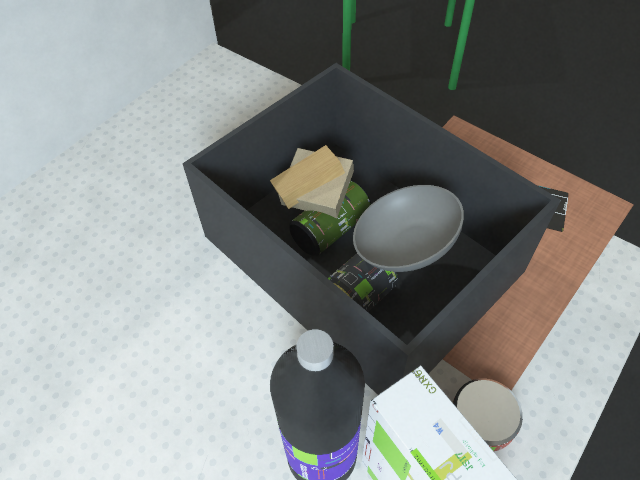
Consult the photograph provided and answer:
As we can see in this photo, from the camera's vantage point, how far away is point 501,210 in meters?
0.811

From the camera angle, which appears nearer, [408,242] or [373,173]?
[408,242]

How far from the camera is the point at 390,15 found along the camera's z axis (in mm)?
2312

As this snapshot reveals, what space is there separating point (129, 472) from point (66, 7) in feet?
2.307

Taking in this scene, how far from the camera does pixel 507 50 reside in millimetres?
2165

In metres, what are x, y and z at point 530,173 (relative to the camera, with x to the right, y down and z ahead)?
(0.361, -0.114, 0.982)

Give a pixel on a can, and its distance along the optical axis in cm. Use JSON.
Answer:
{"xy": [490, 411], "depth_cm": 70.9}

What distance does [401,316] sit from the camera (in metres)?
0.824

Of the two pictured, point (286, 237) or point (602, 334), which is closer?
point (602, 334)

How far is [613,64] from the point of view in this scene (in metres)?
2.105

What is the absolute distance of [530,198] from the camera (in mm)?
755

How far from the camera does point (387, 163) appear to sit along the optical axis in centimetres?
94.7

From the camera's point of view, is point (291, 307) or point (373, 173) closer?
point (291, 307)

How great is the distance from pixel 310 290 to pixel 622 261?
0.503m

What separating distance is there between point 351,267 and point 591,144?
1413 mm

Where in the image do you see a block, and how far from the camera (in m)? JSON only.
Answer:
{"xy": [307, 175], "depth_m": 0.839}

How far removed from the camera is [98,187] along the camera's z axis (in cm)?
98.5

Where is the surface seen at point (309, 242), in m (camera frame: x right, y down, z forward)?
(-0.016, 0.004, 0.852)

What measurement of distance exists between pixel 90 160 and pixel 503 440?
0.810 m
